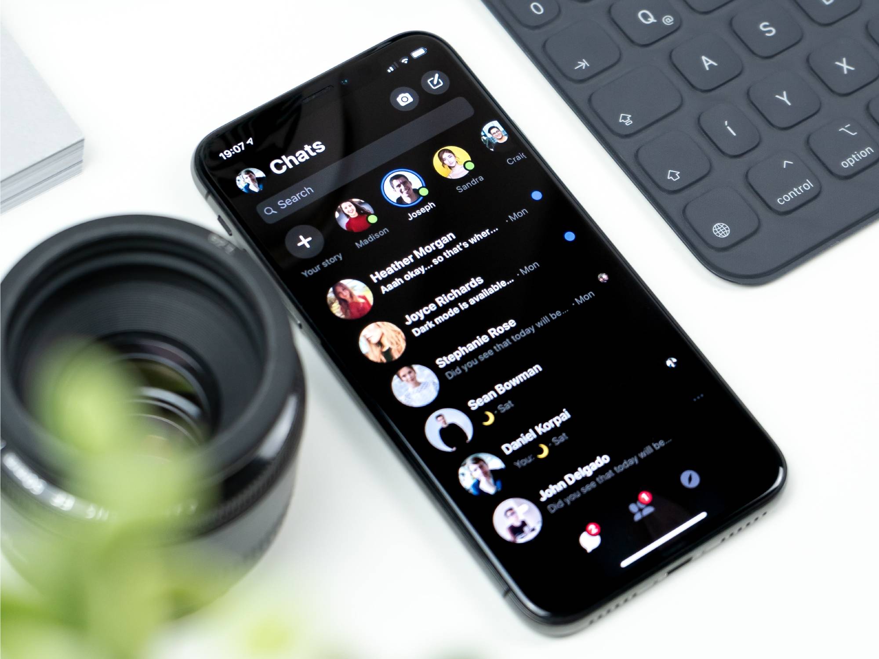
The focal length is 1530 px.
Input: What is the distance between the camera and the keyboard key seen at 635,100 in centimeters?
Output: The keyboard key seen at 635,100 sits about 38.4cm away.
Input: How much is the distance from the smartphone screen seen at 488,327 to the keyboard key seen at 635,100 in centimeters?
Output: It comes to 7.5cm.
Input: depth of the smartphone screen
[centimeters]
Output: 35.3cm from the camera.
